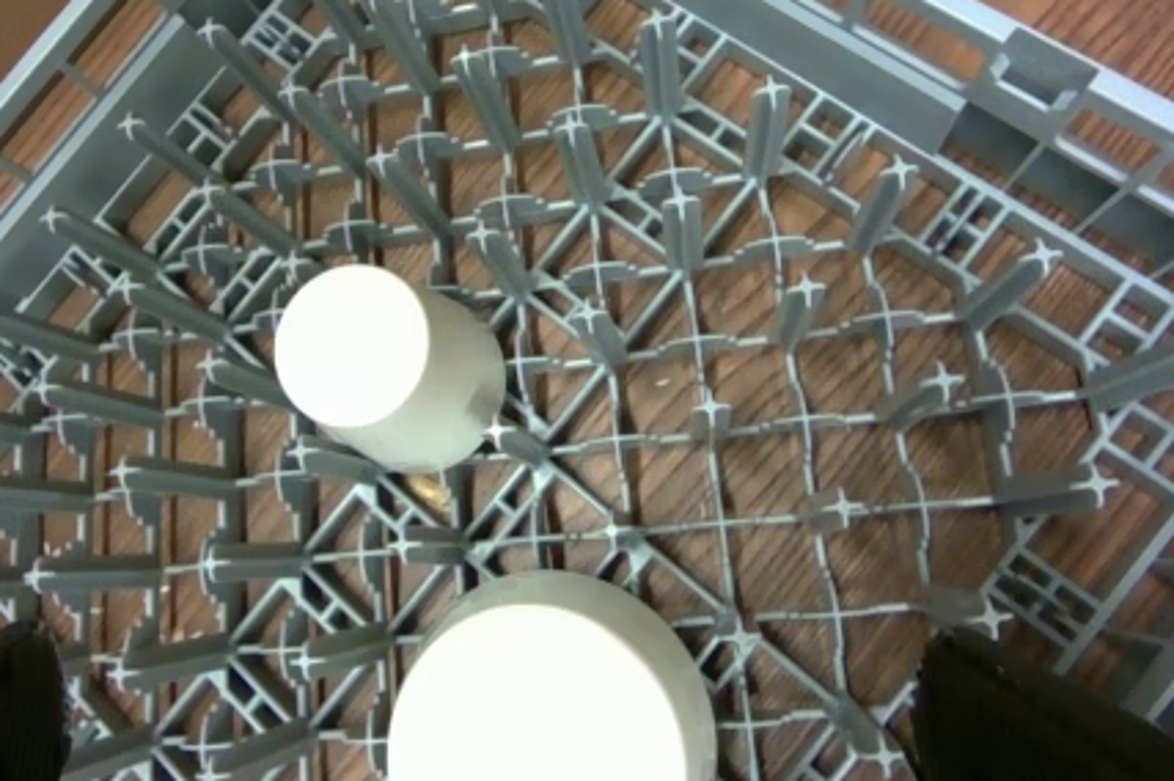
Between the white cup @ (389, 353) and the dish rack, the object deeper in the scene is the dish rack.
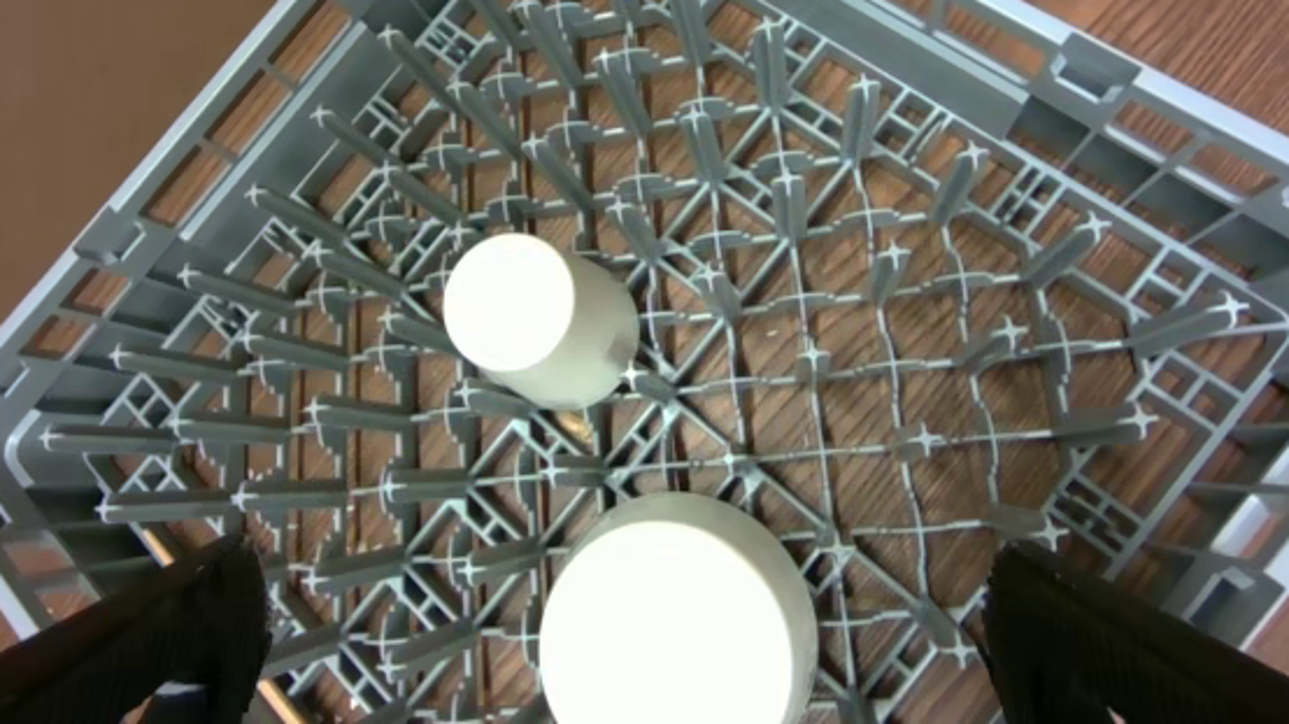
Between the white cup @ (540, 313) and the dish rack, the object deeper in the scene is the dish rack.
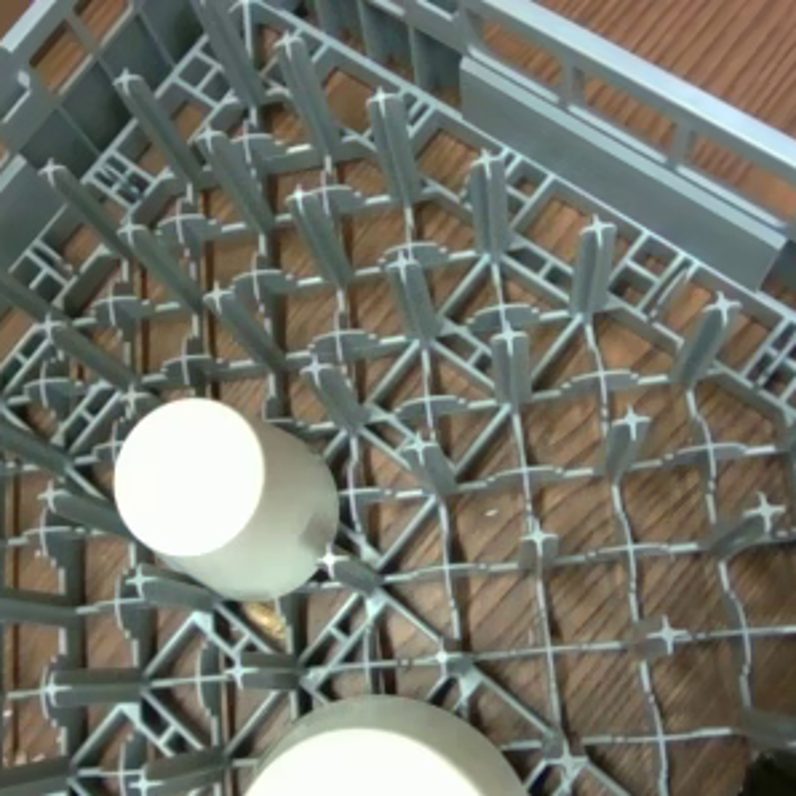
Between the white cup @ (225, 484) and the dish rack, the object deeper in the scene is the dish rack.
